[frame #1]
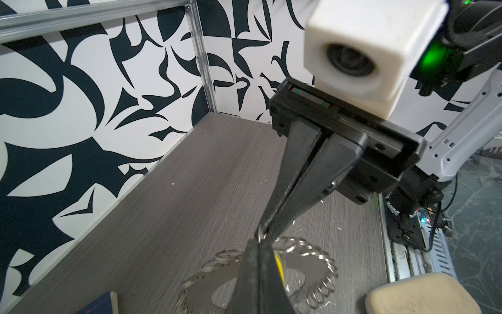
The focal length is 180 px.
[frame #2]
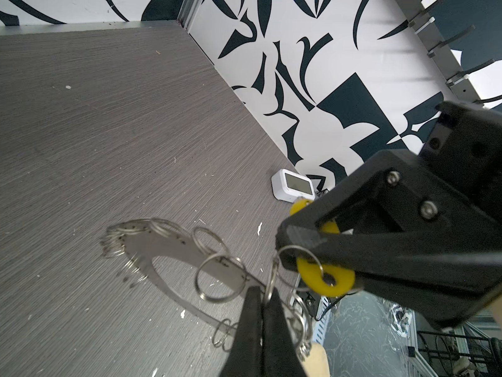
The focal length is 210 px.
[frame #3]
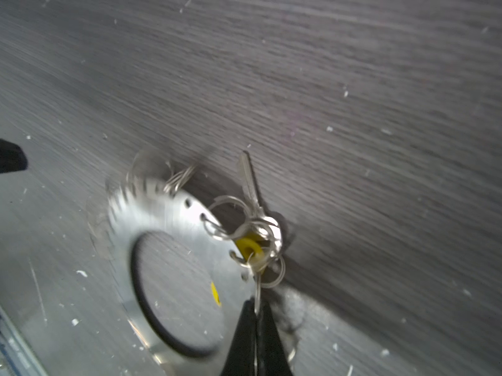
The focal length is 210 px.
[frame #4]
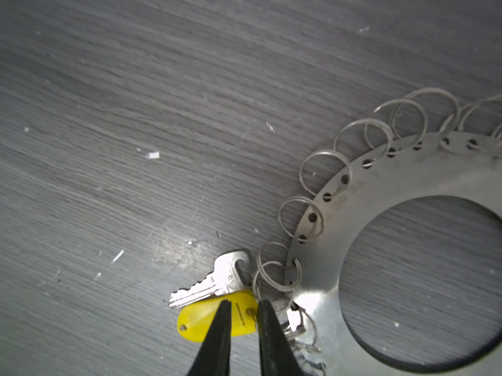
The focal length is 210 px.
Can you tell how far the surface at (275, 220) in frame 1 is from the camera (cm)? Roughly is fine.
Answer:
roughly 11 cm
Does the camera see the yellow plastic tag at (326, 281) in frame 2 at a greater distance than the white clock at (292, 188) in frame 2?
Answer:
no
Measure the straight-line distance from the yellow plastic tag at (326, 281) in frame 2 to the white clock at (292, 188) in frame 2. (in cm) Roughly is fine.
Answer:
roughly 52 cm
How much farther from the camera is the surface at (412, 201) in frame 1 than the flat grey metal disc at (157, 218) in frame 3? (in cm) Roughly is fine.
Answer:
27 cm
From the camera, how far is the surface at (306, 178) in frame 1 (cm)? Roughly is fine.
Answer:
roughly 11 cm
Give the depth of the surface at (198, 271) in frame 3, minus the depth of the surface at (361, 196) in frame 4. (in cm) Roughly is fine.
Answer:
3 cm
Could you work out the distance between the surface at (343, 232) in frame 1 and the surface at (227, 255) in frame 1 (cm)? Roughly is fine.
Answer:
roughly 43 cm
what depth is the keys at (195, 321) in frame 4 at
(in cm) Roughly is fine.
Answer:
roughly 11 cm
